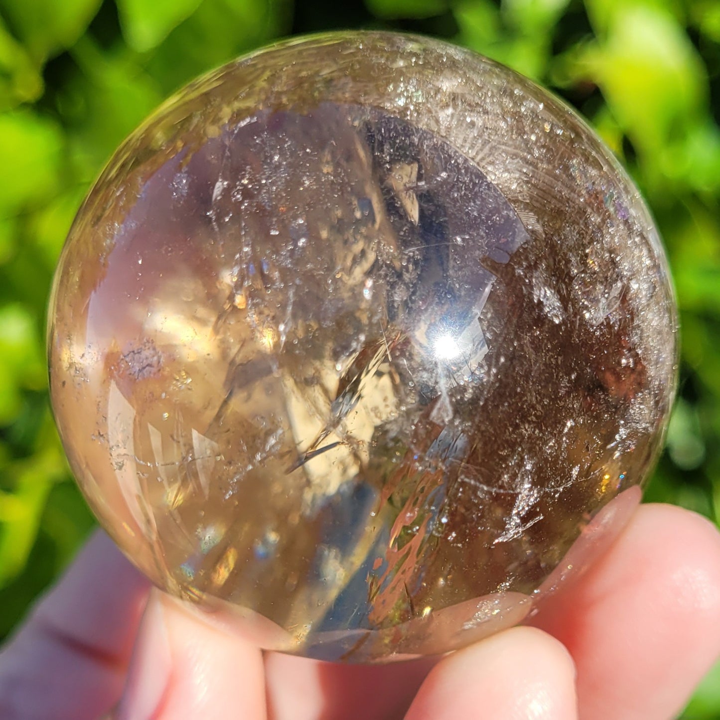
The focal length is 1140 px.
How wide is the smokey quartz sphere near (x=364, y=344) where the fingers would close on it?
59 mm
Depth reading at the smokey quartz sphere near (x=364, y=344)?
104 mm
